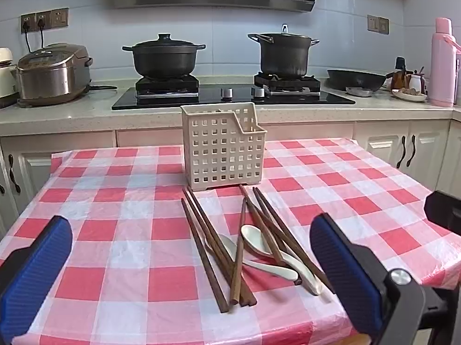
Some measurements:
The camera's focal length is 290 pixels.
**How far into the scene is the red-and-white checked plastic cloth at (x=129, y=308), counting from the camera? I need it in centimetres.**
26.8

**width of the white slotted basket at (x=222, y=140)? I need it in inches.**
5.9

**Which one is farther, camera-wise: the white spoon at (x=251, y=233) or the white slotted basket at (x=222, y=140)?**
white slotted basket

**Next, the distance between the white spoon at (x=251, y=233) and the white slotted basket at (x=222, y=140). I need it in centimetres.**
18.9

